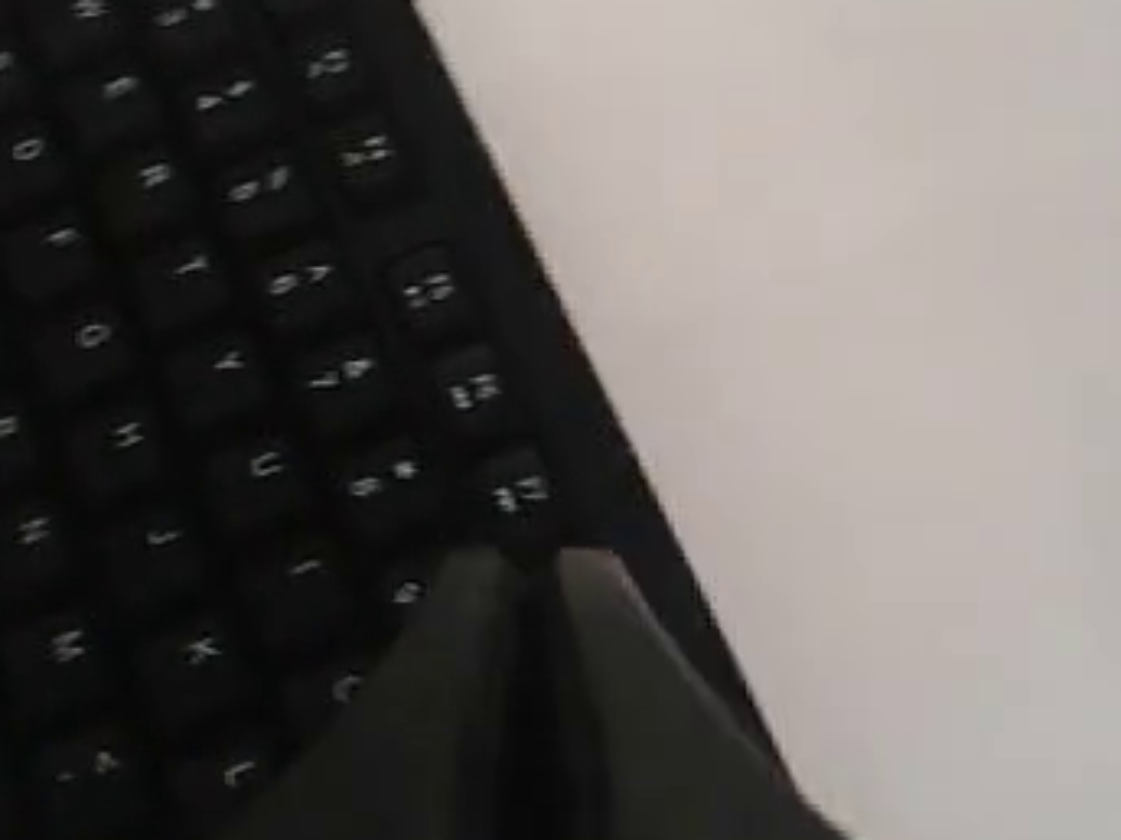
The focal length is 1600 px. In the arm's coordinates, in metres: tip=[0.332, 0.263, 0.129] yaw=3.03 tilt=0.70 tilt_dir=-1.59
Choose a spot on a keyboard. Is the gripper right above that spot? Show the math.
Keyboard: at (112, 327)
Where the gripper would land: (562, 815)
Gap right in the picture ≈ -0.075 m
Gap up in the picture ≈ 0.076 m
Picture right, in the arm's axes = (cos(yaw), sin(yaw)) = (cos(3.03), sin(3.03)) = (-0.994, 0.111)
Picture up, in the arm's axes = (-sin(yaw), cos(yaw)) = (-0.111, -0.994)
Move = gap right × picture right + gap up × picture up = -0.075 × (-0.994, 0.111) + 0.076 × (-0.111, -0.994) = (0.066, -0.084) m
Target = tip + move = (0.332, 0.263) + (0.066, -0.084) = (0.398, 0.179) m
Length of the move = √(0.066² + (-0.084)²) = 0.107 m
Lined up (within 0.02 m)? 0.107 ≥ 0.02, so no
